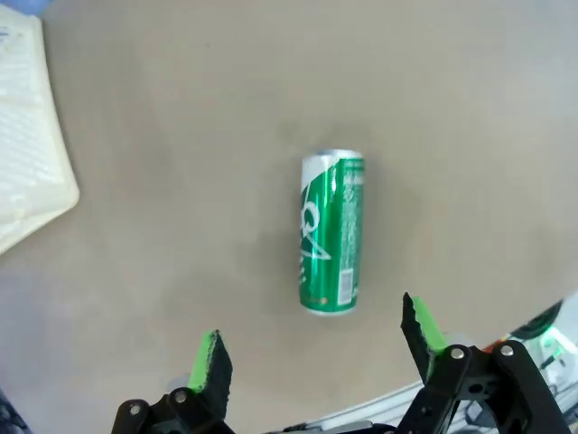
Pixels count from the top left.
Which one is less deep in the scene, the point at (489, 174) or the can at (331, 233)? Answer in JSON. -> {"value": "can at (331, 233)"}
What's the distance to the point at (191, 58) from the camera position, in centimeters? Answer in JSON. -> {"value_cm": 23.6}
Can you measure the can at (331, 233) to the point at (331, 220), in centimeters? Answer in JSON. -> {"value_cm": 1.0}
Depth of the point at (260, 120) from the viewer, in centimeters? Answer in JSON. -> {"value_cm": 25.2}
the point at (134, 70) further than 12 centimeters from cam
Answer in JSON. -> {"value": true}
